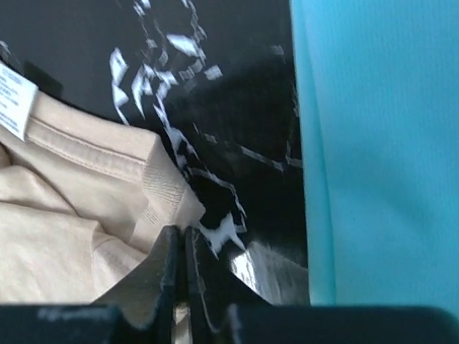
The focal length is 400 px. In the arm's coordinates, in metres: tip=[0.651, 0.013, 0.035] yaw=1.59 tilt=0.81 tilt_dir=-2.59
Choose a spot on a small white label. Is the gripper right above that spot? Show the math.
Small white label: at (10, 93)
Spot straight below the gripper: (204, 220)
Error right in the picture: about -0.101 m
Error up in the picture: about 0.054 m
Picture right, in the arm's axes = (cos(yaw), sin(yaw)) = (cos(1.59), sin(1.59)) = (-0.019, 1.000)
Picture up, in the arm's axes = (-sin(yaw), cos(yaw)) = (-1.000, -0.019)
Move = error right * picture right + error up * picture up = -0.101 * (-0.019, 1.000) + 0.054 * (-1.000, -0.019) = (-0.052, -0.102) m
Target = tip + move = (0.651, 0.013) + (-0.052, -0.102) = (0.599, -0.089) m
Distance to move = sqrt((-0.052)^2 + (-0.102)^2) = 0.114 m
Lined up (within 0.02 m)? 0.114 >= 0.02, so no
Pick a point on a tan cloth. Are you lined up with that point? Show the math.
Tan cloth: at (44, 218)
Spot straight below the gripper: (204, 220)
Error right in the picture: about -0.082 m
Error up in the picture: about -0.007 m
Picture right, in the arm's axes = (cos(yaw), sin(yaw)) = (cos(1.59), sin(1.59)) = (-0.019, 1.000)
Picture up, in the arm's axes = (-sin(yaw), cos(yaw)) = (-1.000, -0.019)
Move = error right * picture right + error up * picture up = -0.082 * (-0.019, 1.000) + (-0.007) * (-1.000, -0.019) = (0.009, -0.082) m
Target = tip + move = (0.651, 0.013) + (0.009, -0.082) = (0.660, -0.069) m
Distance to move = sqrt(0.009^2 + (-0.082)^2) = 0.082 m
Lined up (within 0.02 m)? 0.082 >= 0.02, so no
